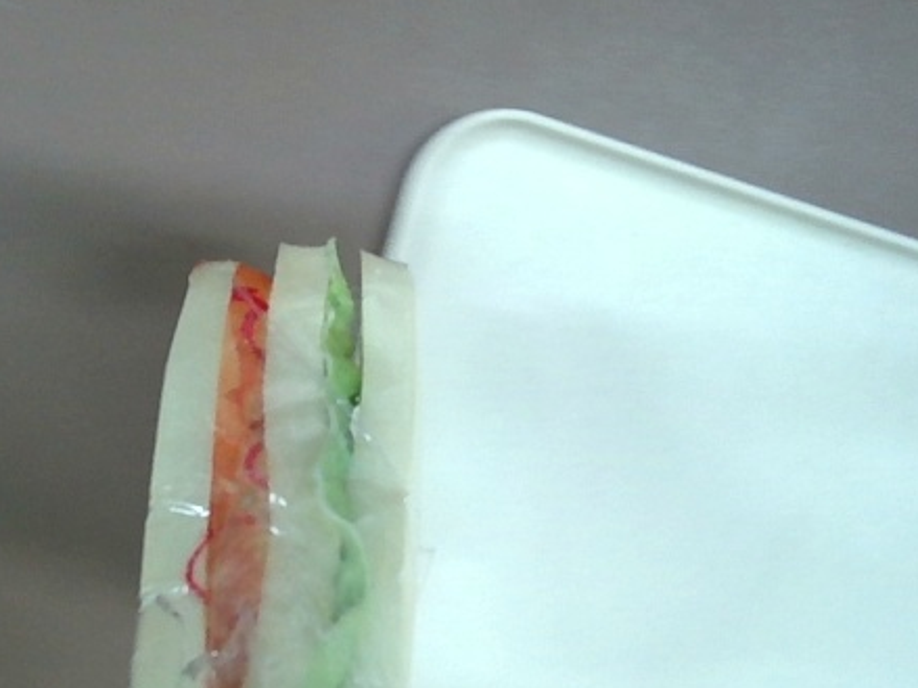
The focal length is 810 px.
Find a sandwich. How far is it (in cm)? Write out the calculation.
Pixel: (281, 620)
Edges: (141, 580), (411, 591)
Span in the image = √((411 − 141)² + (591 − 580)²) = 270 px
Physical span ≈ 3.8 cm
Depth = focal length × physical span / span in the image = 810 × 3.8 / 270 = 11.4 cm
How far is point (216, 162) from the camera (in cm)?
28.8
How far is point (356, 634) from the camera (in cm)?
11.5
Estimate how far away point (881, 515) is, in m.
0.33
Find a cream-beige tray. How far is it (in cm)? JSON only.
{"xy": [732, 511], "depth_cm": 32.9}
